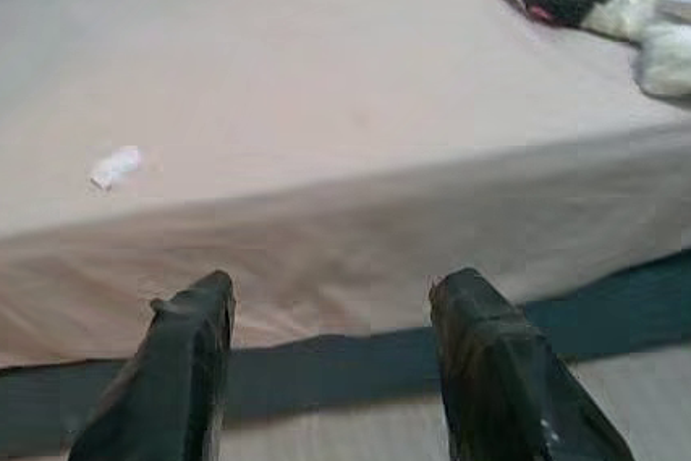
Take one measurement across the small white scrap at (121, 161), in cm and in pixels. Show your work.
Real span ≈ 7.2 cm
Edges: (92, 183), (138, 149)
Span in the image = √((138 − 92)² + (183 − 149)²) = 57 px
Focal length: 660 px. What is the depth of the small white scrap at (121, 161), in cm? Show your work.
Depth = focal length × real span ÷ span in the image = 660 × 7.2 ÷ 57 = 83.4 cm
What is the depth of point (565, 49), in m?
0.889
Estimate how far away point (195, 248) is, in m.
0.762
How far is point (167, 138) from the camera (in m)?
0.852
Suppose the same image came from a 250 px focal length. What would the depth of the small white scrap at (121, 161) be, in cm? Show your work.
Depth = focal length × real span ÷ span in the image = 250 × 7.2 ÷ 57 = 31.6 cm
